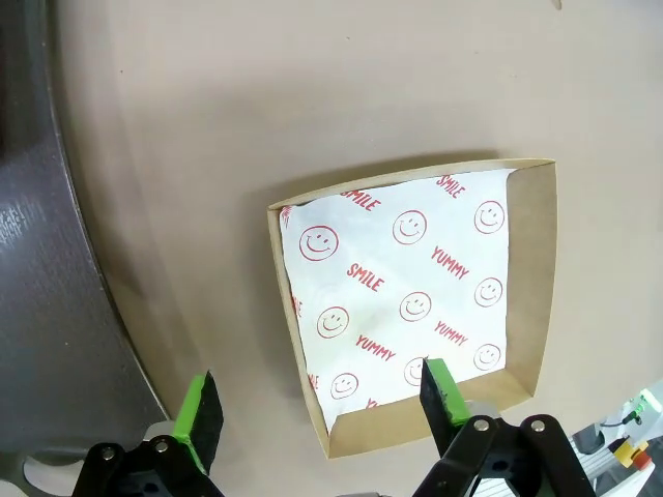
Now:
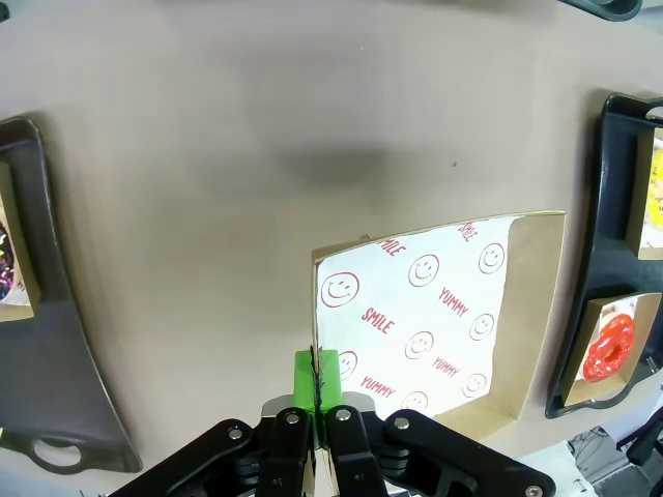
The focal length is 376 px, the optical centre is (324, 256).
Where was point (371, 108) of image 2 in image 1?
out of view
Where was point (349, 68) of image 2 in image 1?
out of view
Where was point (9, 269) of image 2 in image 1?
out of view
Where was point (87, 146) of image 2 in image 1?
out of view
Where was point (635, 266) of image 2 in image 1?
out of view
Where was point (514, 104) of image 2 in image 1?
out of view
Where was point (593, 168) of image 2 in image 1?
out of view
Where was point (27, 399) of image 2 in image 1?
out of view
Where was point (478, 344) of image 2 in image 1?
moved
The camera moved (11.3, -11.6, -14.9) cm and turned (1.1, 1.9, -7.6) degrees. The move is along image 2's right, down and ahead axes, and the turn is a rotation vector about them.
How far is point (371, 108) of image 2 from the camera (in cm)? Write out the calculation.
In image 1: out of view, so can't triangulate
Depth ≈ 27.7 cm
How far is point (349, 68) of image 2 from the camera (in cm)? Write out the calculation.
In image 1: out of view, so can't triangulate
Depth ≈ 26.5 cm
